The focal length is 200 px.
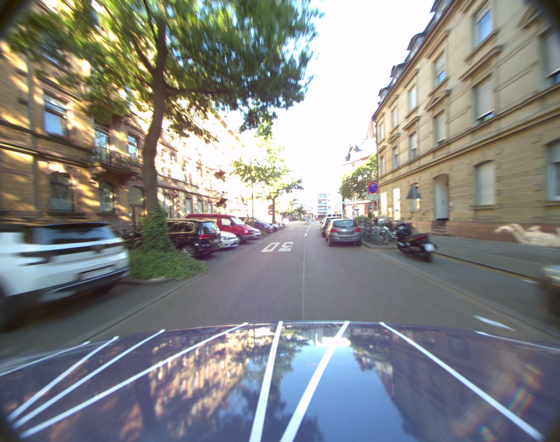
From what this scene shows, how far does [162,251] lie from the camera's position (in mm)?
5976

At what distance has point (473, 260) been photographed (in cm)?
632

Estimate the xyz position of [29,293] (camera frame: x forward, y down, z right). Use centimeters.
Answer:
(277, 99, -355)

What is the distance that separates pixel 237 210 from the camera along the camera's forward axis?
35.0 metres

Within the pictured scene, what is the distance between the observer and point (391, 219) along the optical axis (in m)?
19.1

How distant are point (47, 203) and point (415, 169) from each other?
21.5 meters

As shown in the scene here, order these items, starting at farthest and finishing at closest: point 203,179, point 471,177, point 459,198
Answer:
point 203,179 > point 459,198 > point 471,177

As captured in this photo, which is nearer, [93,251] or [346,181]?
[93,251]

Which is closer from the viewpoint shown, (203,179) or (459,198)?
(459,198)

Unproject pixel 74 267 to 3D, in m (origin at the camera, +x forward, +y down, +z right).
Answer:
(3.24, 0.74, -3.41)

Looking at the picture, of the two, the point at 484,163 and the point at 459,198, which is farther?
the point at 459,198

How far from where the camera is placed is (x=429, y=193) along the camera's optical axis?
13119 mm

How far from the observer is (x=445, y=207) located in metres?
12.8

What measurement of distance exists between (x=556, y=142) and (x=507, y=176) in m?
1.79

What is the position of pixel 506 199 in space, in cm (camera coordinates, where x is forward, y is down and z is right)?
(819, -99, 941)

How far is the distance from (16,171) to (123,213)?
16.8 ft

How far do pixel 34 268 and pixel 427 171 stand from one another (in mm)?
17564

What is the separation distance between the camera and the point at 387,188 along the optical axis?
64.1 ft

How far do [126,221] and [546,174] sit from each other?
805 inches

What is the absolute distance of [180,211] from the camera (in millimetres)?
18416

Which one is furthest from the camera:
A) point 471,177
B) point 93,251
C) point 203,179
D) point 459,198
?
point 203,179

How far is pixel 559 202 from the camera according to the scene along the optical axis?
265 inches

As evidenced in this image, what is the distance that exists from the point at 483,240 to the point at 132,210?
20.2 m
